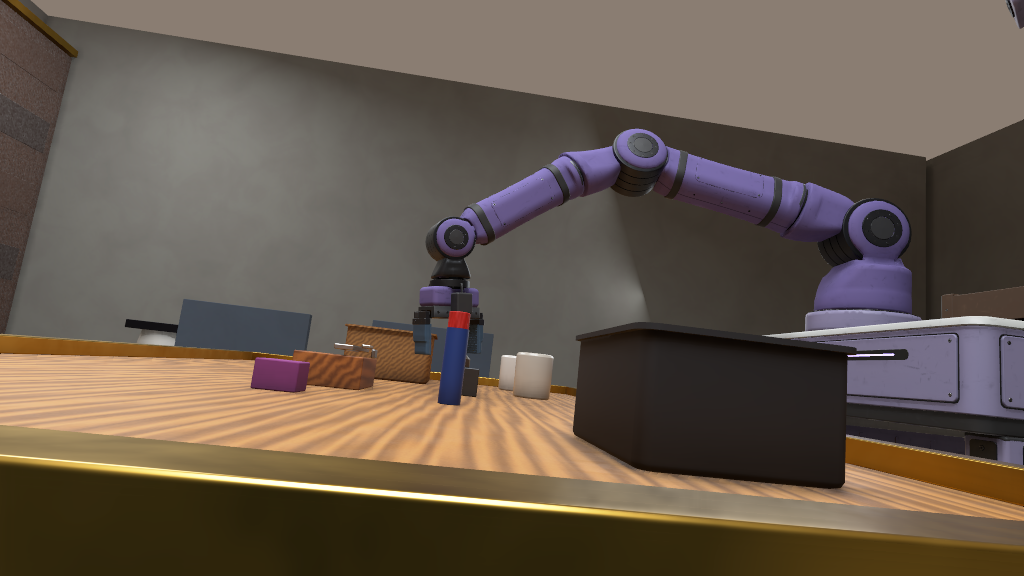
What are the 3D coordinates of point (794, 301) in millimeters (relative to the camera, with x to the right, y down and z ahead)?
(2246, 107, 4471)

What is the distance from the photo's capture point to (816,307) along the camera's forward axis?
1100 millimetres

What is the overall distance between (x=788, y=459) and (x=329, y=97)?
448.7 cm

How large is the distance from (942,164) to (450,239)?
533.0 cm

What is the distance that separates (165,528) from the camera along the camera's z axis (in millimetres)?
104

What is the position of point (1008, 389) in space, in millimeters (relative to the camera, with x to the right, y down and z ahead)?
(621, 127, 704)

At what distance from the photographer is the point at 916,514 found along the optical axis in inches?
5.85

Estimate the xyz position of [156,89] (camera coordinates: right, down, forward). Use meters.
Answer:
(-2.605, -1.455, 4.121)

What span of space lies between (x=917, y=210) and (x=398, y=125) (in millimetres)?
4323

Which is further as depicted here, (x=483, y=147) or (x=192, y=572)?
(x=483, y=147)

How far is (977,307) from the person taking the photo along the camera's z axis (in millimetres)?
1228

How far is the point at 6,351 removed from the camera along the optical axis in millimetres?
759

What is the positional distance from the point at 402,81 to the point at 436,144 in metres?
0.565

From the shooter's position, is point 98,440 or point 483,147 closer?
point 98,440

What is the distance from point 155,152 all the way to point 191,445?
4.763 m

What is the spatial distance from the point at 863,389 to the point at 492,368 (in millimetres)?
3336

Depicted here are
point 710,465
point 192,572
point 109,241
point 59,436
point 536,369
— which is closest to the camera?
point 192,572

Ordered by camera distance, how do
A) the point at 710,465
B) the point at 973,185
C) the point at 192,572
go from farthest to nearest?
the point at 973,185 > the point at 710,465 > the point at 192,572

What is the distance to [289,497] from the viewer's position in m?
0.107

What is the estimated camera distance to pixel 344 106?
4265 millimetres

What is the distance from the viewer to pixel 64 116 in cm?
402.0

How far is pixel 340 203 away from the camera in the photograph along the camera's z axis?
4.162 meters

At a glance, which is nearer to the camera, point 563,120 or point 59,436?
point 59,436
